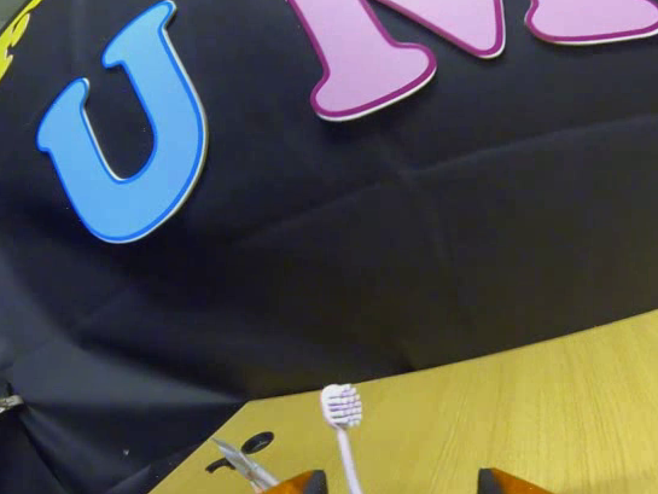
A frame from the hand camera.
### What distance is there between the surface at (x=524, y=227) and the surface at (x=203, y=105) (cm)?
34.9 centimeters

### Where along the depth axis is the surface at (x=423, y=308), counting from the camera (cm)?
41.5 centimeters

### Need depth of the surface at (x=279, y=243) from the camera. I need it in cm.
41.9 centimeters

### From this vantage point, how far off is the surface at (x=203, y=105) (cm)?
36.8 centimeters

### So how far away from us is the surface at (x=524, y=227) in this picture (cm)?
33.7 centimeters

### How far would I have to move to get from the surface at (x=279, y=243) to the surface at (x=657, y=219) in a straight line (cm)?
39.7 centimeters

### How far away does the surface at (x=238, y=220) sit from the point where this was shot (cm)?
41.8 centimeters

